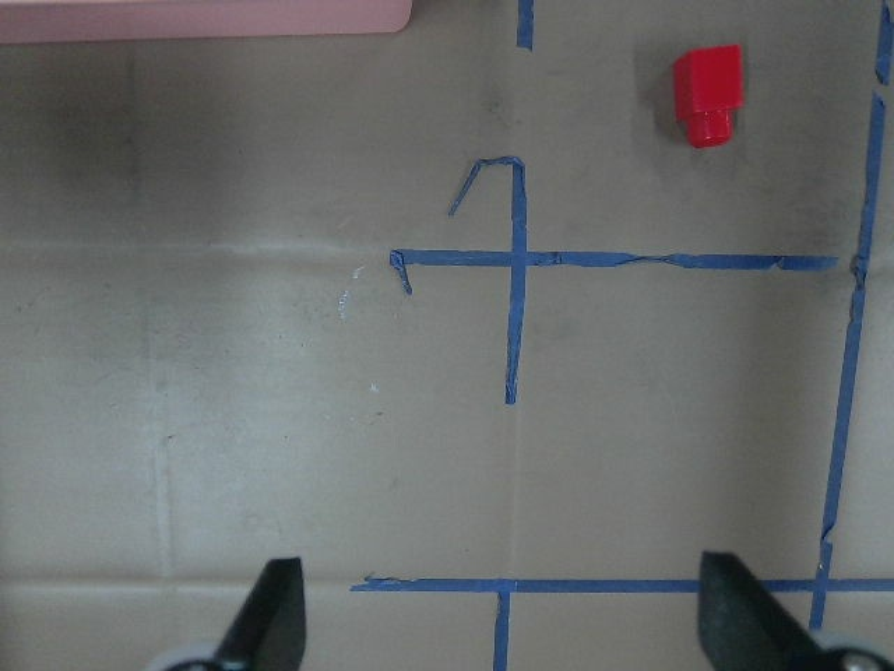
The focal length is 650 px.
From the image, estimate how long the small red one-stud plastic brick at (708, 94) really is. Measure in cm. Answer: 5.8 cm
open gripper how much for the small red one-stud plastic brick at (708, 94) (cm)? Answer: 4.0 cm
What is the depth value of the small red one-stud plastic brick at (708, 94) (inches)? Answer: 15.5 in
